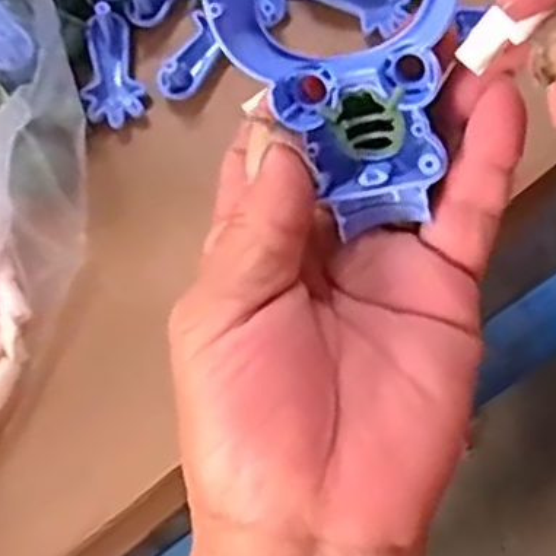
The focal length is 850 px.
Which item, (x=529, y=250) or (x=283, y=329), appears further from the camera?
(x=529, y=250)

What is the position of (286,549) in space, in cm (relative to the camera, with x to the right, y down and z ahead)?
(0.2, 5.9, 19.7)

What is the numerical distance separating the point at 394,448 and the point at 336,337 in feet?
0.105

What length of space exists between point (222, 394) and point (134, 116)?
0.121 meters

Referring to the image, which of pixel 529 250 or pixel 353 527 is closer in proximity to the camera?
pixel 353 527

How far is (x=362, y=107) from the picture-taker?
0.695 feet

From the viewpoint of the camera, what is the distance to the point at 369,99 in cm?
21.1

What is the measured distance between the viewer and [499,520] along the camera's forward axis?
2.203 feet

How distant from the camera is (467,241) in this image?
21.3cm

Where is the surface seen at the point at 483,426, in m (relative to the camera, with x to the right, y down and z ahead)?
(0.163, 0.117, 0.680)

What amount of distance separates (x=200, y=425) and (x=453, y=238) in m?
0.076

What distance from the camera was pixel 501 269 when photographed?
0.365 m

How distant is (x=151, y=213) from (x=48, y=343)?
0.050 metres

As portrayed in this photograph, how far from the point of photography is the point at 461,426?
20.7cm

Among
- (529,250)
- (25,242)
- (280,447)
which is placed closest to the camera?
(280,447)

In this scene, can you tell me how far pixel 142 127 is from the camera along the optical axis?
284mm

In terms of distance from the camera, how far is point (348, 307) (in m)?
0.224

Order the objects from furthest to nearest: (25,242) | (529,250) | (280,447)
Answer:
(529,250)
(25,242)
(280,447)

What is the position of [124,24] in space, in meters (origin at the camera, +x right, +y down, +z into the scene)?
(-0.051, -0.085, 0.285)

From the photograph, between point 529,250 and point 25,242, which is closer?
point 25,242

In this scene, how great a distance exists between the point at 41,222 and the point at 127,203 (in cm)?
2.7

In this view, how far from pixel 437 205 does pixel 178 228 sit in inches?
3.84

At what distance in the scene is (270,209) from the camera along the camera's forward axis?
203 mm
